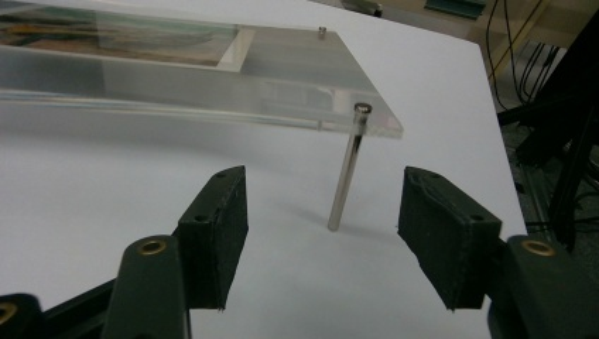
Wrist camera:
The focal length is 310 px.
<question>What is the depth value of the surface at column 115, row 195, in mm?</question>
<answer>166 mm</answer>
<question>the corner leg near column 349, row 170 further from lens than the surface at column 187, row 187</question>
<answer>no</answer>
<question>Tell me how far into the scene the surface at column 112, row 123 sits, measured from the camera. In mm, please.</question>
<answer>203 mm</answer>
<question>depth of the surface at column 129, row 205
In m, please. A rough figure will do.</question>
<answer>0.16 m</answer>
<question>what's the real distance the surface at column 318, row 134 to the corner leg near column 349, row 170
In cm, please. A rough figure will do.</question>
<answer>8 cm</answer>
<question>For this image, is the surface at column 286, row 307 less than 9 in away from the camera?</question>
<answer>yes</answer>
